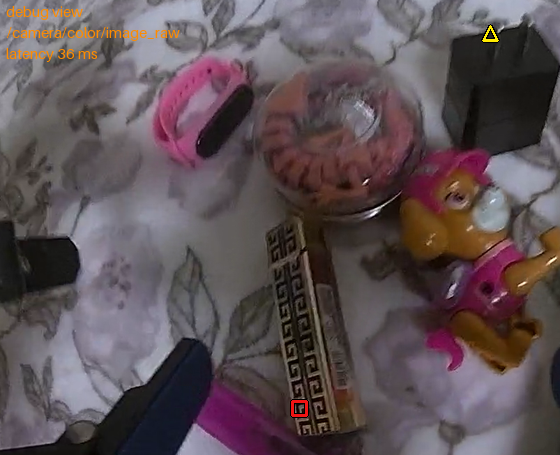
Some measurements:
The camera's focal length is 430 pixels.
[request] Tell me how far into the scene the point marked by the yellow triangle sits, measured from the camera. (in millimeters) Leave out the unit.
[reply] 136
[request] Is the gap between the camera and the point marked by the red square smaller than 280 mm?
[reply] yes
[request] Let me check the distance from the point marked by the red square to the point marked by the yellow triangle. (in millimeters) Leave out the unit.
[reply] 154
